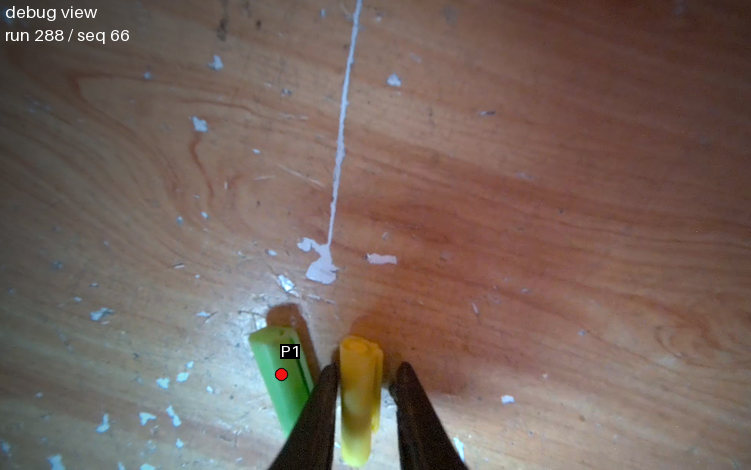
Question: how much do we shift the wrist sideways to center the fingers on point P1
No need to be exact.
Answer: Left: 1 inch

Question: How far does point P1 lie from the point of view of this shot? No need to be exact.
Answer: 3 inches

